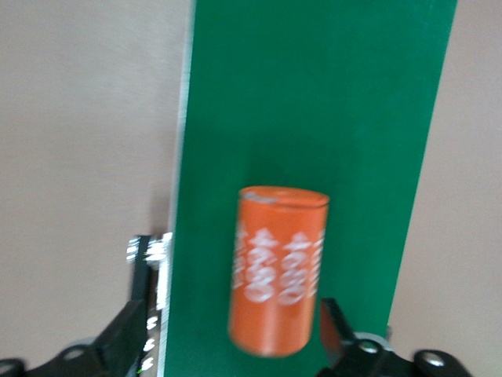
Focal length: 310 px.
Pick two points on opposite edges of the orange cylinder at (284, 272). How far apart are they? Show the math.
Actual size ≈ 4.3 cm
Edge pixels: (234, 268), (317, 276)
Apparent size = √((317 - 234)² + (276 - 268)²) = 83 px
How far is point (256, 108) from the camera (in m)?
0.170
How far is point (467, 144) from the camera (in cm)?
27.1
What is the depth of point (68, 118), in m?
0.216
